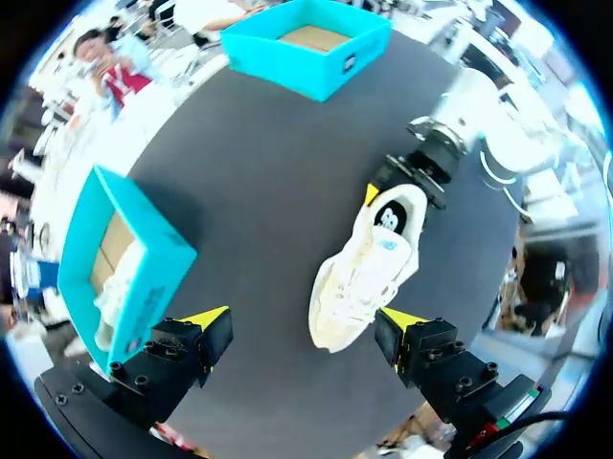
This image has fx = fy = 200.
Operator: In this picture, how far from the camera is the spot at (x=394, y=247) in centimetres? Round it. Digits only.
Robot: 25
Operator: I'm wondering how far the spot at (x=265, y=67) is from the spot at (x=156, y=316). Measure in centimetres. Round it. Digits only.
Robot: 59
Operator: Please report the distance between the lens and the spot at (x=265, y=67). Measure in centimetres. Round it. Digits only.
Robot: 34
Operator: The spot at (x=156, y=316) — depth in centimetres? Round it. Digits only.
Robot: 31
